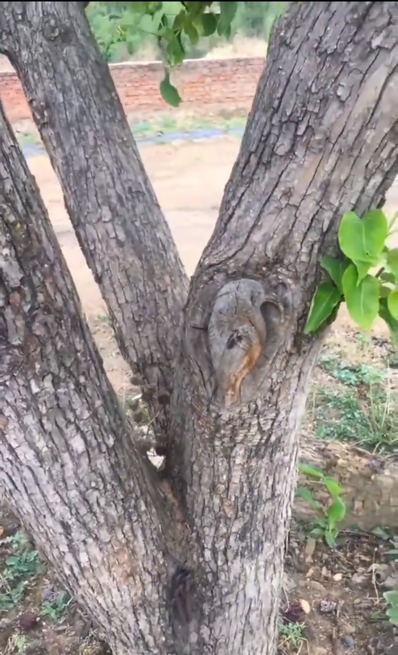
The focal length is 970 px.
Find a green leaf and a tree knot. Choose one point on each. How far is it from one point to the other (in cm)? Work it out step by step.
Green leaf: at (361, 297), depth ≈ 99.4 cm
Tree knot: at (241, 336), depth ≈ 104.7 cm
Offset across the image ≈ 12.7 cm
Depth offset = 104.7 - 99.4 = 5.3 cm
Straight-line distance = sqrt(offset across the image^2 + depth offset^2) = sqrt(12.7^2 + 5.3^2) = 13.8 cm
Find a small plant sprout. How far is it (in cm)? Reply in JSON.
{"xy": [323, 511], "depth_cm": 185.0}
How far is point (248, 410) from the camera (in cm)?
114.4
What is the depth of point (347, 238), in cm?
99.5
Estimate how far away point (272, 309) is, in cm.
106.3
